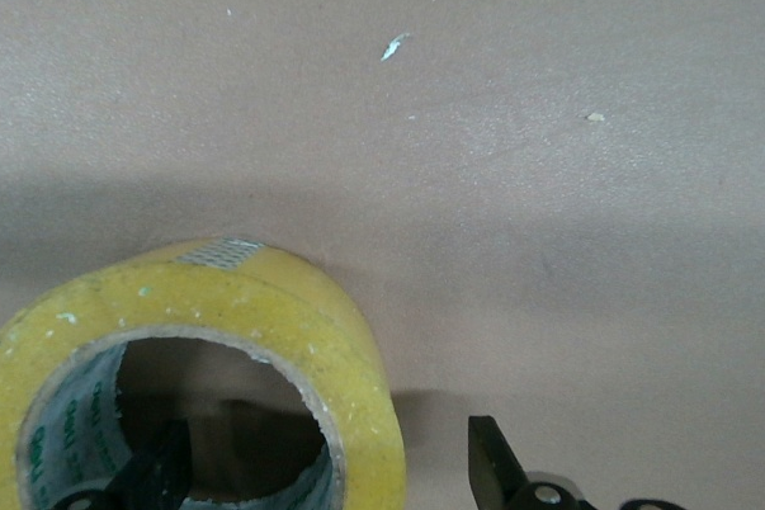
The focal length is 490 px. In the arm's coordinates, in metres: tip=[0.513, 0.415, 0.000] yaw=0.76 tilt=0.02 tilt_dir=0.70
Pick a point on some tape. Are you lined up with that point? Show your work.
Tape: at (38, 437)
Going straight down, the gripper lands at: (329, 428)
Error right in the image ≈ -0.070 m
Error up in the image ≈ 0.019 m
Image right, in the arm's axes = (cos(yaw), sin(yaw)) = (cos(0.76), sin(0.76)) = (0.725, 0.689)
Image up, in the arm's axes = (-sin(yaw), cos(yaw)) = (-0.689, 0.725)
Move = error right × image right + error up × image up = -0.070 × (0.725, 0.689) + 0.019 × (-0.689, 0.725) = (-0.064, -0.034) m
New position = tip + move = (0.513, 0.415) + (-0.064, -0.034) = (0.449, 0.381) m
Length of the move = √((-0.064)² + (-0.034)²) = 0.072 m
Lined up (within 0.02 m)? 0.072 ≥ 0.02, so no
